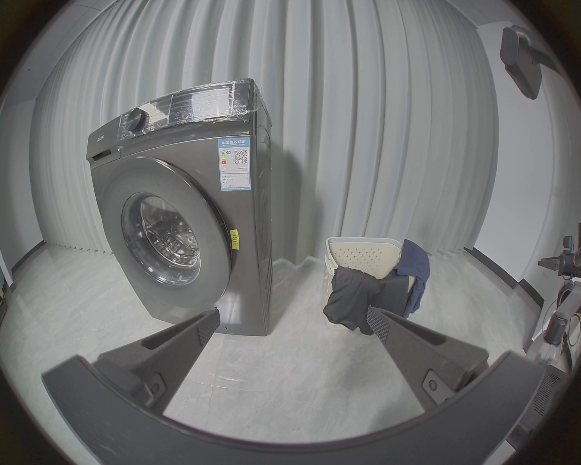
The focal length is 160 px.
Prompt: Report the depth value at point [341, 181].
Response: Approximately 832 millimeters.

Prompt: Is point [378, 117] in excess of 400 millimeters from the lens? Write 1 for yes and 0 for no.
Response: 1

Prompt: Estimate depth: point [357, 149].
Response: The camera is 814 millimeters from point [357, 149].

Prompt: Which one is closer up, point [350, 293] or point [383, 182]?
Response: That would be point [350, 293].

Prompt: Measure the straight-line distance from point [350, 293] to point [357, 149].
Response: The distance is about 793 millimeters.

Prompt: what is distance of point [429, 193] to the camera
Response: The depth is 925 millimeters.

